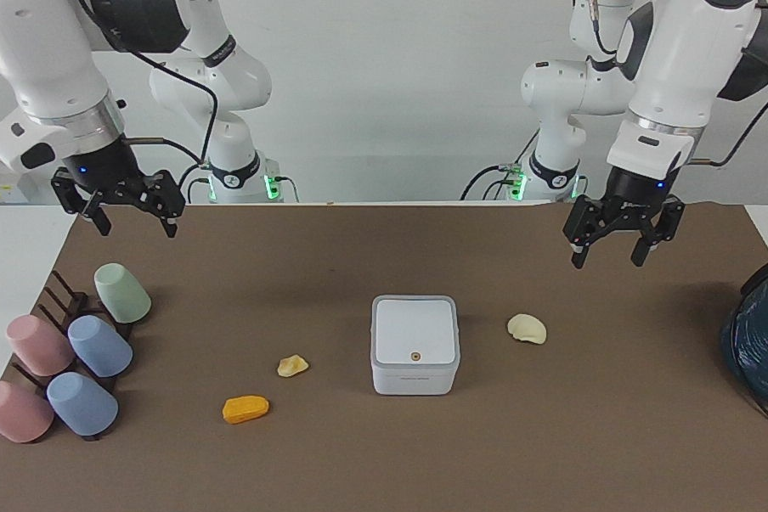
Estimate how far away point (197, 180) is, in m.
1.383
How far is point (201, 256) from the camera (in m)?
1.139
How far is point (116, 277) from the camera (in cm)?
94.7
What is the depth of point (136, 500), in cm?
83.9
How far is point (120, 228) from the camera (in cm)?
118.2
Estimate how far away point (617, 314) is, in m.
1.067
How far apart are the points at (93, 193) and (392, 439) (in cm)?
58.1
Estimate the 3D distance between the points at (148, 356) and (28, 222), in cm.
50.5
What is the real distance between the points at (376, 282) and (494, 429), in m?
0.391
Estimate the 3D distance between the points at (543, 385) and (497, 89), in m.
1.120
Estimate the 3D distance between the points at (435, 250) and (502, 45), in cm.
82.4
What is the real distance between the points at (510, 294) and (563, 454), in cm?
34.9
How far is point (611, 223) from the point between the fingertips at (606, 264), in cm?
8.3
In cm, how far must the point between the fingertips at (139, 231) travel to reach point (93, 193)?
9.4
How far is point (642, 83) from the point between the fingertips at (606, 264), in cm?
24.5
